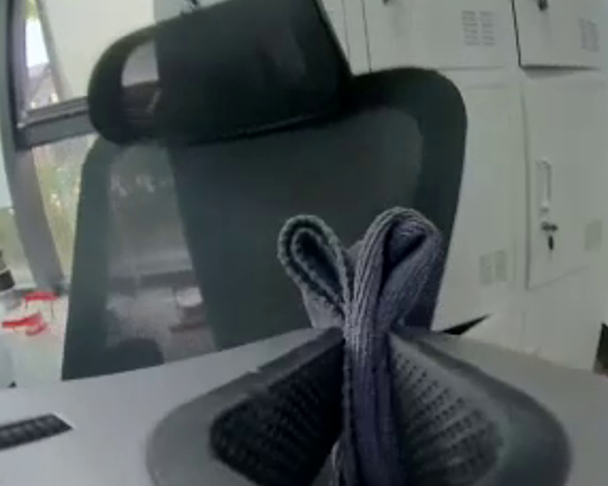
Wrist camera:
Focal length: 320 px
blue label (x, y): not in view
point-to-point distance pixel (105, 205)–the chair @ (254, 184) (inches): 9.9
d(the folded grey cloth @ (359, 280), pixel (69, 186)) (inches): 61.8
